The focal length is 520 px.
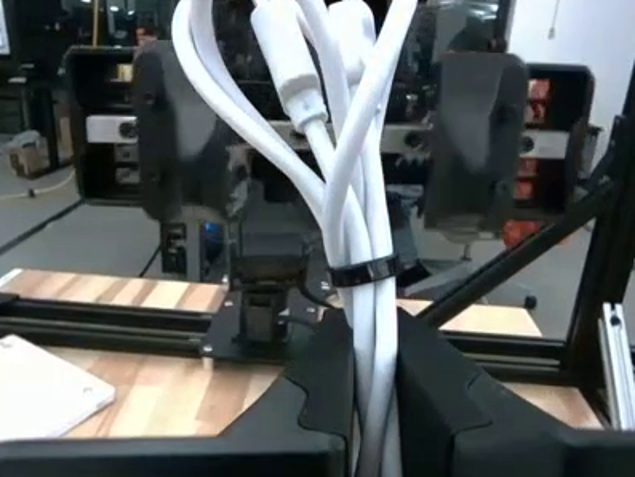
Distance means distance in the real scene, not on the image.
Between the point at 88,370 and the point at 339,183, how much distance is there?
55.3cm

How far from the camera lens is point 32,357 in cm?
55.3

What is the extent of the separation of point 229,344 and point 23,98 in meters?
4.659

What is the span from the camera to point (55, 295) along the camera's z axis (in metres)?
0.703

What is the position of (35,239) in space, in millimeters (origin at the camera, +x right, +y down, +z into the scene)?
(-1652, 5, 3011)

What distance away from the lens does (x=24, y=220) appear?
3300mm

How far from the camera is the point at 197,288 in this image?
74.8cm

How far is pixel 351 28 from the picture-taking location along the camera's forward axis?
0.113m

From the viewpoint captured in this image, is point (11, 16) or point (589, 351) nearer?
point (589, 351)

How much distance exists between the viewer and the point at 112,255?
284.6 centimetres

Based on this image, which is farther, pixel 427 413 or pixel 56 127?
pixel 56 127

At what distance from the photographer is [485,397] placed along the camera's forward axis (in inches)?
2.65

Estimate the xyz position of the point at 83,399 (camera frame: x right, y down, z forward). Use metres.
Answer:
(-0.227, 0.156, 0.498)

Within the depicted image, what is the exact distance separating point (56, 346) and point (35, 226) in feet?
9.868

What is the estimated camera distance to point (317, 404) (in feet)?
0.216

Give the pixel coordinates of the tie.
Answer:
(363,272)

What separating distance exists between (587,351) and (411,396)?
0.574 m

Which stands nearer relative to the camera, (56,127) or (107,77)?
(107,77)
